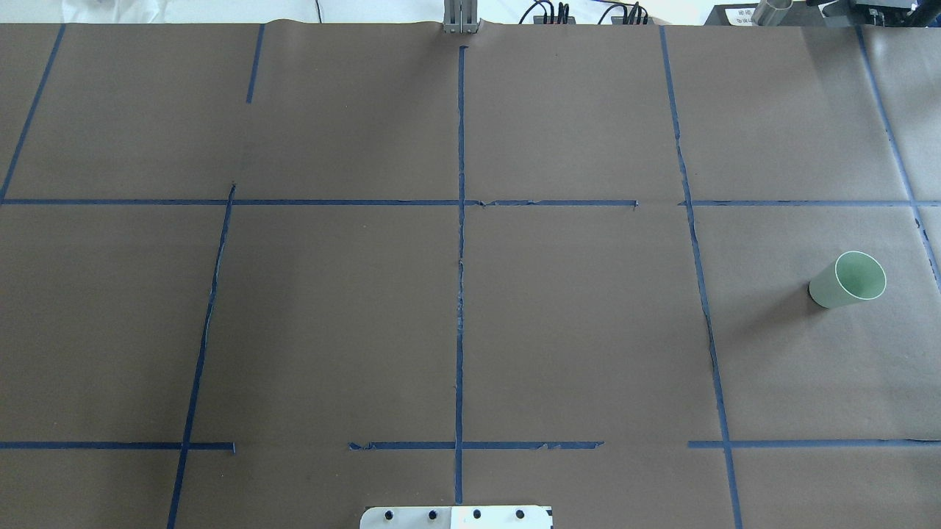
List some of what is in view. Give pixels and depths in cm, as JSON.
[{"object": "aluminium frame post", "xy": [460, 16], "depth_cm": 99.4}, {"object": "metal cup", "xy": [770, 12], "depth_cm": 107.5}]
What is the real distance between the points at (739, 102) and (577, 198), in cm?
38.9
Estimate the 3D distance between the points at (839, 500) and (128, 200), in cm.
122.8
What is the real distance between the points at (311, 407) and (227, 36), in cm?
76.2
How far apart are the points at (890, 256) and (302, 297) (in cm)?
99.0
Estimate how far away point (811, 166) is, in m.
0.930
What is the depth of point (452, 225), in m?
0.882
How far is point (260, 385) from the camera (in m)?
0.787
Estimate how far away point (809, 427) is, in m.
0.768
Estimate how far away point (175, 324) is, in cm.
81.9
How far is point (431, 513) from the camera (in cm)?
70.6
